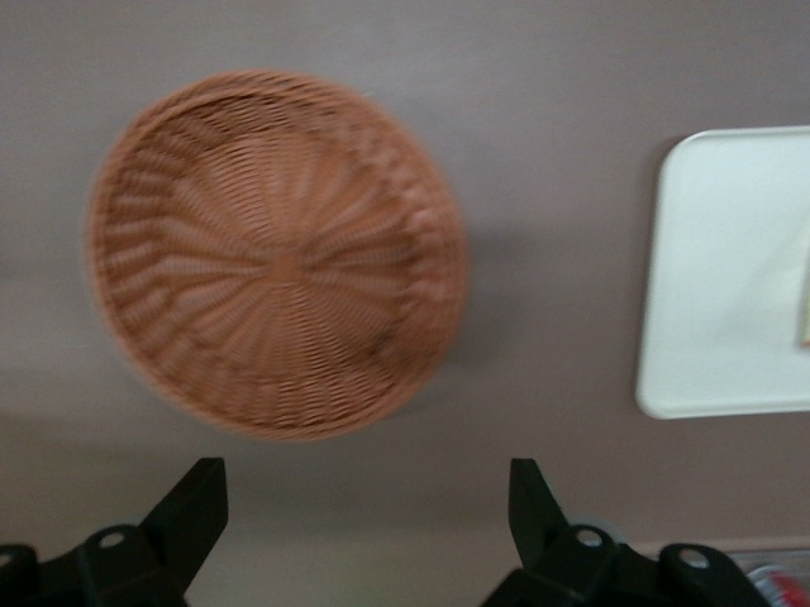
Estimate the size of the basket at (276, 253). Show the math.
Actual size: about 28.9 cm
Opposite edges: (90, 208), (463, 301)
Size in pixels = sqrt((463 - 90)^2 + (301 - 208)^2) = 384 px
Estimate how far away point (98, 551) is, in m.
0.101
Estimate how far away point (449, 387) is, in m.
0.472
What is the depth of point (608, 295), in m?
0.447
